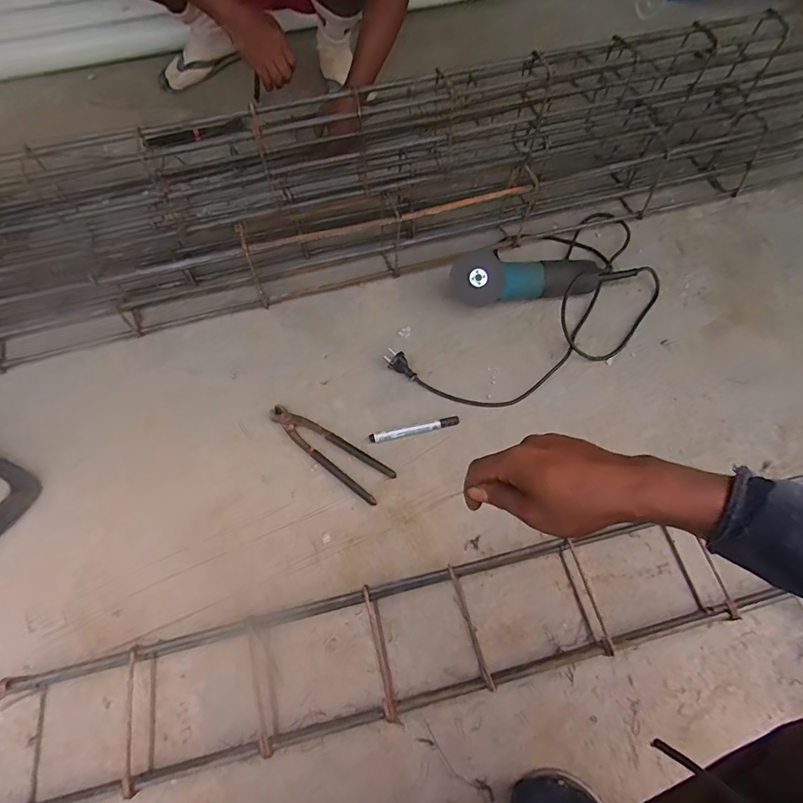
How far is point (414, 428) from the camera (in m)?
0.726
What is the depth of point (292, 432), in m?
0.718
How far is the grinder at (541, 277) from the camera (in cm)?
82.2
